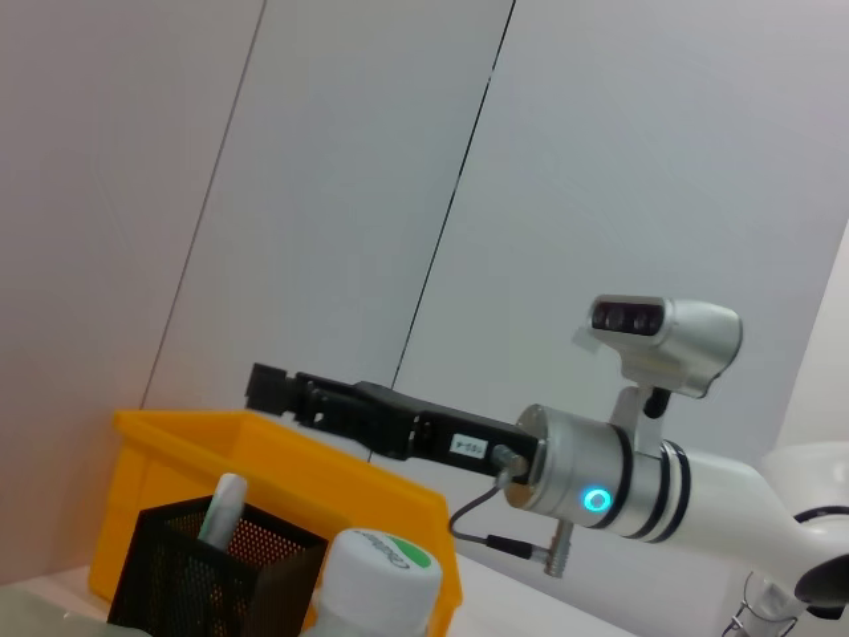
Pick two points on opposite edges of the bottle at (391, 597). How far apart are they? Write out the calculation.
True size ≈ 3.1 cm
Edges: (322, 577), (431, 609)
Size in pixels = sqrt((431 - 322)^2 + (609 - 577)^2) = 114 px
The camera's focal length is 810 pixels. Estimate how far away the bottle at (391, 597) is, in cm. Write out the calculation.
Depth = focal length * true size / size in pixels = 810 * 3.1 / 114 = 22.0 cm
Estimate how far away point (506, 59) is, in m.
0.901
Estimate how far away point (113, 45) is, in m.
0.459
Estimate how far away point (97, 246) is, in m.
0.490
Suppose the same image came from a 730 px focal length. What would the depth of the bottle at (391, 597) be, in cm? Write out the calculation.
Depth = focal length * true size / size in pixels = 730 * 3.1 / 114 = 19.9 cm
